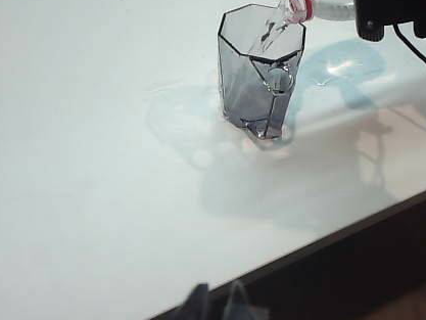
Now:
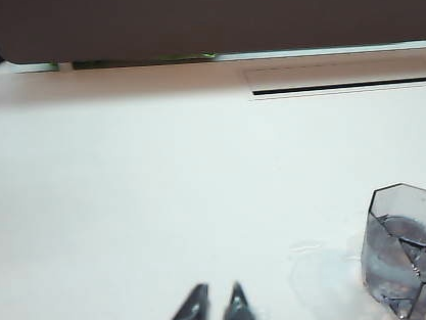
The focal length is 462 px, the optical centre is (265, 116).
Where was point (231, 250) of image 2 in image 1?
[77, 101]
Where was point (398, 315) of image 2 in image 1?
[257, 135]
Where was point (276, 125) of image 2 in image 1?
out of view
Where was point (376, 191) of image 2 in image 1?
[226, 14]
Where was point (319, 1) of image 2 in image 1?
out of view
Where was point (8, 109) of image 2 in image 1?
out of view
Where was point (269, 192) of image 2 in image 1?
[115, 37]
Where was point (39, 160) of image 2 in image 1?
out of view
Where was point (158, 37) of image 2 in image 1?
out of view
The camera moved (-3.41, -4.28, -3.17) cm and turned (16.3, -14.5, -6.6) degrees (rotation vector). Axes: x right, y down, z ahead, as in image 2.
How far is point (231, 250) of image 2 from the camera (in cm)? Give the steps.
Match in image 1: (77, 101)
Lens distortion: small
Corrected for the turn = (77, 101) rotated by (-16.3, 14.5, 6.6) degrees = (196, 217)
Disparity in x = 196 - 231 = -35 px
Pixels from centre = 196 - 265 = -69 px
Depth = (focal length * move right - pixels from centre * move ahead) / disparity = (462 * (-3.41) - (-69) * (-3.17)) / (-35) = (-1575.42 - 218.73) / (-35) = -1794.15 / (-35) = 51.3 cm
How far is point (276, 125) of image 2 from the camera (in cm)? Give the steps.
Match in image 1: out of view, so can't triangulate
Depth: about 73.6 cm
